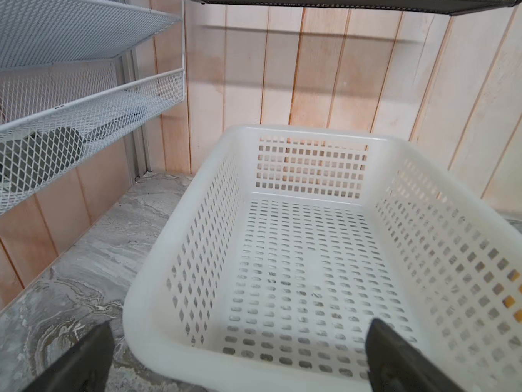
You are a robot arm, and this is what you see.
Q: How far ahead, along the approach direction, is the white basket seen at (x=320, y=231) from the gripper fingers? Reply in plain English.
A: The white basket seen at (x=320, y=231) lies ahead of the gripper tips, along the gripper axis, by 22.4 cm.
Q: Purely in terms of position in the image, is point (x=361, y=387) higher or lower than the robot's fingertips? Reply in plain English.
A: Point (x=361, y=387) is lower in the image.
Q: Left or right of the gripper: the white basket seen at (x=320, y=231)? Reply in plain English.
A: To line up with the white basket seen at (x=320, y=231), the gripper must shift right.
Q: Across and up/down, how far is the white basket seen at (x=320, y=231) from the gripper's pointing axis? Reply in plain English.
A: To line the gripper up with the white basket seen at (x=320, y=231) in its own frame, it should move 11.1 cm to the right and 12.4 cm down.
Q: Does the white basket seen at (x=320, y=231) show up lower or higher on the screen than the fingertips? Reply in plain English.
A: The white basket seen at (x=320, y=231) is higher in the image.
